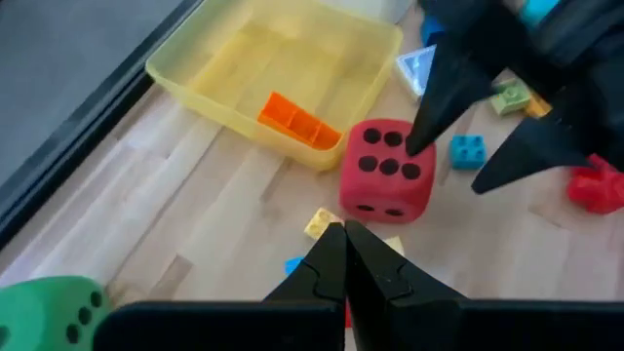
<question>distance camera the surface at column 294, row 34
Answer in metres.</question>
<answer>0.453m</answer>
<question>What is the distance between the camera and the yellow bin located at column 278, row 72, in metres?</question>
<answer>0.431m</answer>
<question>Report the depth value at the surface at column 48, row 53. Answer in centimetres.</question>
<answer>116.7cm</answer>
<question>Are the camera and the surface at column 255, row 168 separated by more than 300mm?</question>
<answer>yes</answer>
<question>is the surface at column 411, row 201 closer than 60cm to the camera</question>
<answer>yes</answer>
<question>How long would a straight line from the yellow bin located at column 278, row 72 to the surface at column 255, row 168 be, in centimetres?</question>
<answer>14.5cm</answer>
